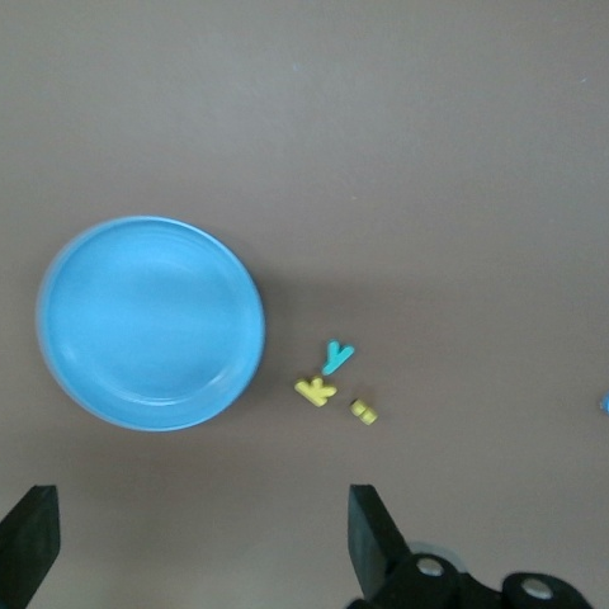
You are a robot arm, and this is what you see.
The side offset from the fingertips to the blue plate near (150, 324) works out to 7 centimetres left.
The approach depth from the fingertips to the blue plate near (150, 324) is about 29 centimetres.
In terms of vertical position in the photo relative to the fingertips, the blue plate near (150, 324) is further up.
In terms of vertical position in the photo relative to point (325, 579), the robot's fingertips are further up.
